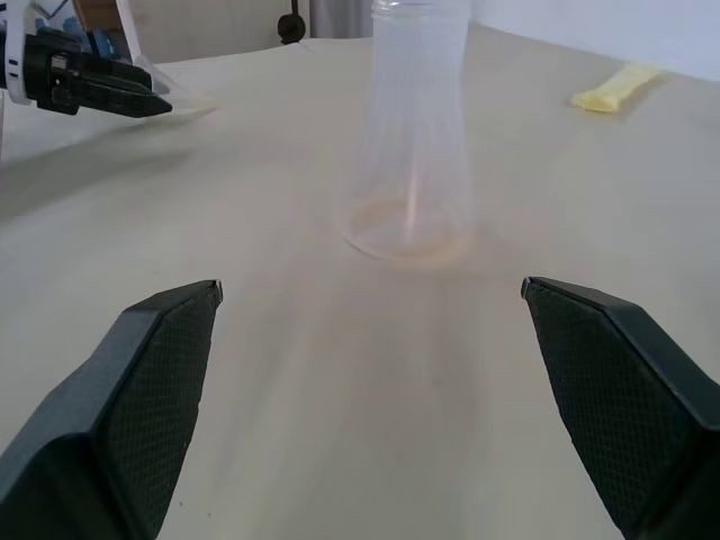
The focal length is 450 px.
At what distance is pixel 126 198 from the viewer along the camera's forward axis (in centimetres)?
31.3

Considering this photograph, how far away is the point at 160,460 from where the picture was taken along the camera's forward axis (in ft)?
0.224

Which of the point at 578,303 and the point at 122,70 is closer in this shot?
the point at 578,303

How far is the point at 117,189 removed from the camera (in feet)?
1.064

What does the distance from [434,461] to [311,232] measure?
162 mm

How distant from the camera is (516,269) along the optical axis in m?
0.248

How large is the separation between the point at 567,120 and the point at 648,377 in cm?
46.0

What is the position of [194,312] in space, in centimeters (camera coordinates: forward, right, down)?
(8.5, -3.1, 0.8)

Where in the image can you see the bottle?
(412,135)

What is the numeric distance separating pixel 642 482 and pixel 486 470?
0.094 m

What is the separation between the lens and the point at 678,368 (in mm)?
63

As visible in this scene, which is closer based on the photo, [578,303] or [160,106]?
[578,303]

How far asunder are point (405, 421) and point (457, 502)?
0.035 metres

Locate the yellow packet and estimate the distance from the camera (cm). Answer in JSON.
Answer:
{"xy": [613, 89], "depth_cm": 50.4}

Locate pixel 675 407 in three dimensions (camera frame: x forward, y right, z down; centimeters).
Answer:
(5.9, 4.3, 1.9)

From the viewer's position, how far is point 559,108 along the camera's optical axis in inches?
18.94

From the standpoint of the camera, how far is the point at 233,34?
2.816 feet

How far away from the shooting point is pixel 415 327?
21.0 centimetres

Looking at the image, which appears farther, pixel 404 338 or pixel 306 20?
pixel 306 20
